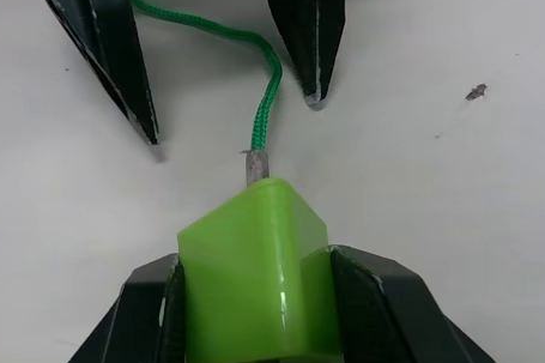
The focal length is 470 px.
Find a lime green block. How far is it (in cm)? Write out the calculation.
Location: (254, 256)
Edge pixels: (248, 189), (264, 358)
Span in the image = √((264 − 248)² + (358 − 189)²) = 170 px
Actual span ≈ 2.9 cm
Distance = focal length × actual span ÷ span in the image = 470 × 2.9 ÷ 170 = 8.0 cm
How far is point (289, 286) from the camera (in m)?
0.08
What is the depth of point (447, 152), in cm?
11.6
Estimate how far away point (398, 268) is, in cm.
8.0
